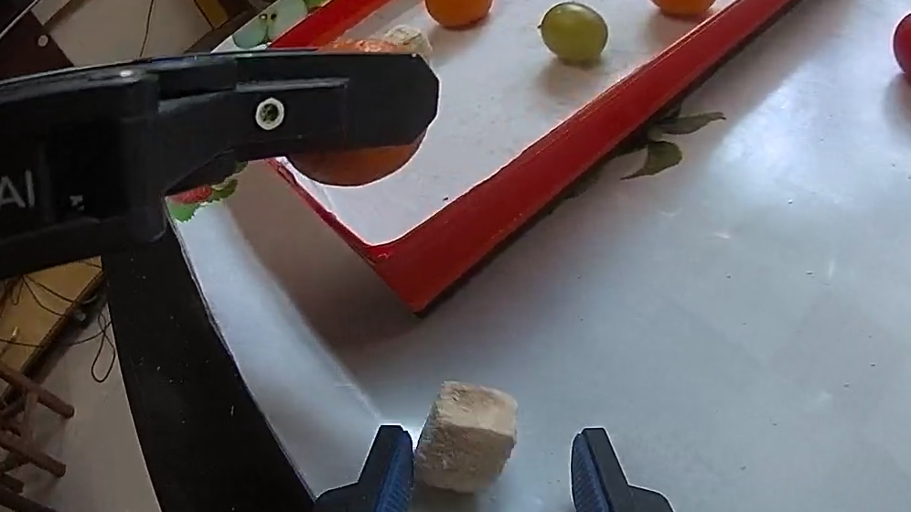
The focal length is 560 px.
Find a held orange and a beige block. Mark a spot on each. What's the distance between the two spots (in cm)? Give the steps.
Held orange: at (351, 167), depth ≈ 11.3 cm
Beige block: at (467, 439), depth ≈ 11.6 cm
Difference in the image plane ≈ 6.2 cm
Depth difference = 11.6 - 11.3 = 0.3 cm
Distance = √(difference in the image plane² + depth difference²) = √(6.2² + 0.3²) = 6.2 cm
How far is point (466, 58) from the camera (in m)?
0.25
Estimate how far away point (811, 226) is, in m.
0.15
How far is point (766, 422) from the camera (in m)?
0.12
